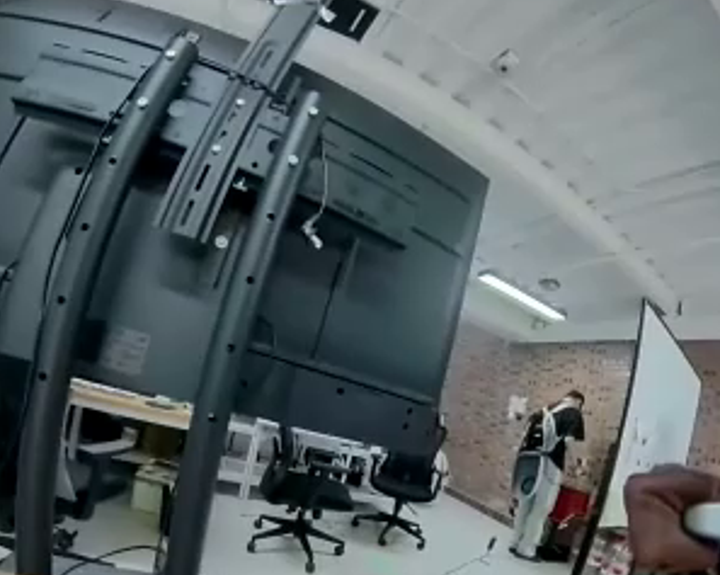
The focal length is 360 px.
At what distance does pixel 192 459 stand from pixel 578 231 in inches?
114.68

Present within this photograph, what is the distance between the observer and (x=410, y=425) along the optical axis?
2.099 feet

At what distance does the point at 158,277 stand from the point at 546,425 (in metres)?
3.311

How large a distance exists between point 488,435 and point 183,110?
427.0 cm

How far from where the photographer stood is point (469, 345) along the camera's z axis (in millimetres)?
4690

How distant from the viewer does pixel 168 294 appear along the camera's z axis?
19.66 inches

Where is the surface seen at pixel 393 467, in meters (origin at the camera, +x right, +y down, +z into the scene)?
(0.277, 1.444, 2.715)

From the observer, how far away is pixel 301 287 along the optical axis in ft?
2.049

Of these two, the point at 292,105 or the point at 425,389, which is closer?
the point at 292,105

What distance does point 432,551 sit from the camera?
2301 mm

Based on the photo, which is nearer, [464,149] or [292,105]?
[292,105]

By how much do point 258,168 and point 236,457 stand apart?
126.00 inches

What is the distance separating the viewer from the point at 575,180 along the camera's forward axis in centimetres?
233.4

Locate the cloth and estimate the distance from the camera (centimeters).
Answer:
(670,498), 18.2 centimeters

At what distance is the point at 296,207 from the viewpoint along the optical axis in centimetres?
59.3

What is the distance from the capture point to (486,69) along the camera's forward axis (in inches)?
73.73

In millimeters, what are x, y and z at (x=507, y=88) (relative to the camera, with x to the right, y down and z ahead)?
(775, -1121, 1934)

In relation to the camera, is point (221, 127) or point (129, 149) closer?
point (129, 149)
